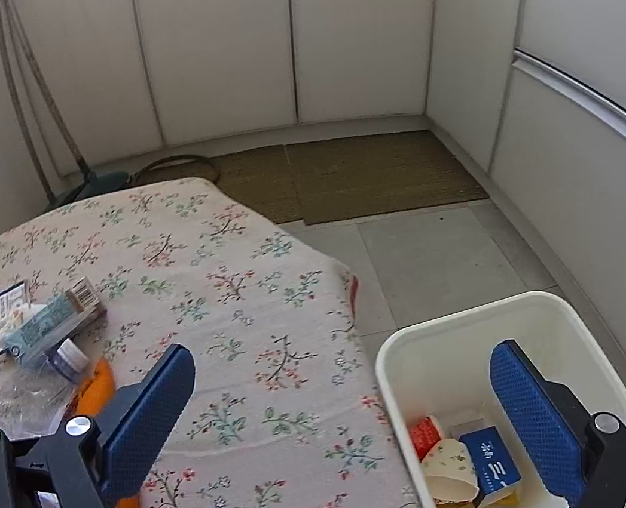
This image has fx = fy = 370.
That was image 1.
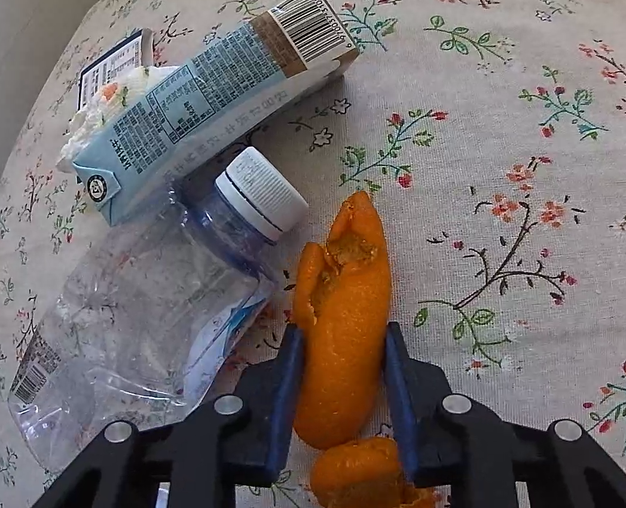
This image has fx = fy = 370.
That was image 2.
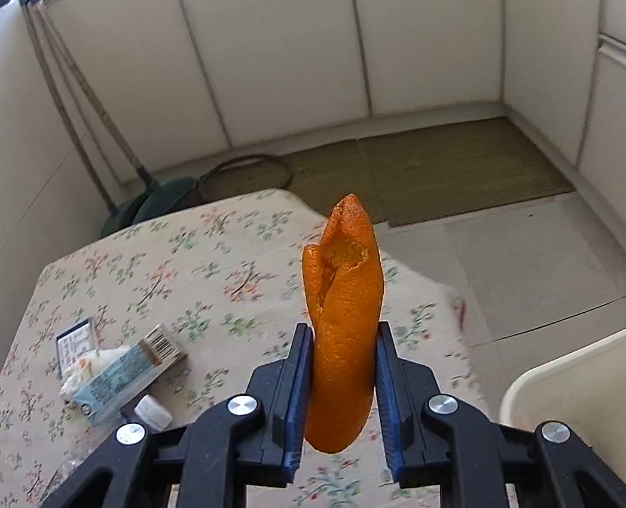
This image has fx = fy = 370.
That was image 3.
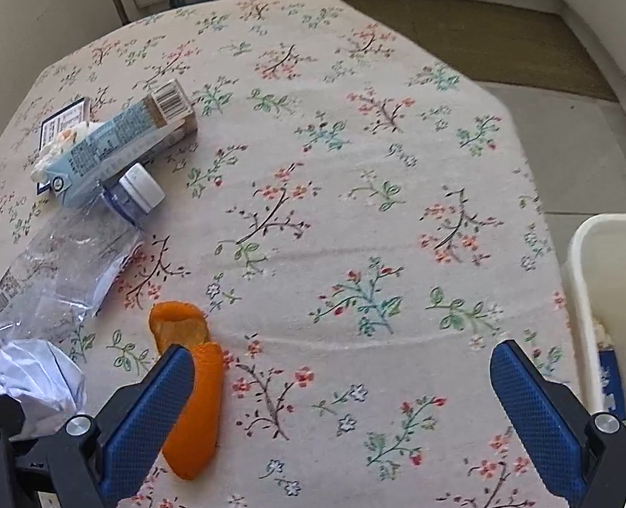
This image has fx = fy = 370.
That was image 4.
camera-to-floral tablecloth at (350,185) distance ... 24 cm.
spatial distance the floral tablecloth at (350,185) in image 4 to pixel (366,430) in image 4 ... 15 cm.
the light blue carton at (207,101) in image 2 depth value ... 12 cm.
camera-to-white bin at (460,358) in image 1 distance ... 36 cm.
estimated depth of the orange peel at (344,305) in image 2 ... 11 cm.
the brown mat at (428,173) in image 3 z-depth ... 89 cm.
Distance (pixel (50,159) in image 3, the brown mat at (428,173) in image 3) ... 97 cm.
